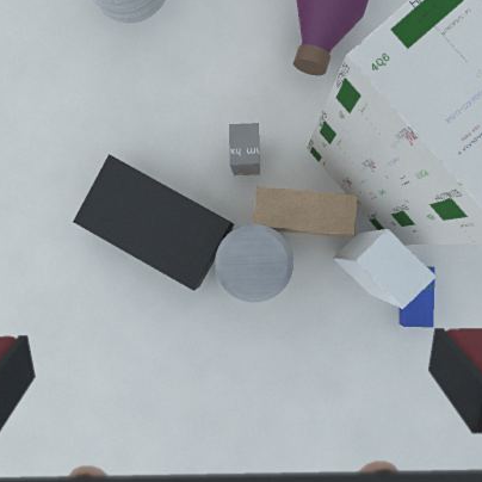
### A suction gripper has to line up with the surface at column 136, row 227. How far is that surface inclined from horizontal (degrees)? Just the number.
0

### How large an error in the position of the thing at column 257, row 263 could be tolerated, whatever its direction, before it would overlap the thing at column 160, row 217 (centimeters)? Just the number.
0.8

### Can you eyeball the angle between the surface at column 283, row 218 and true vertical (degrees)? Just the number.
90

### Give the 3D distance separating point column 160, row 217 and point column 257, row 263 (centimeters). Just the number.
13.2

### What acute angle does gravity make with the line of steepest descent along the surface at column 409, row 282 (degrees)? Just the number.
90

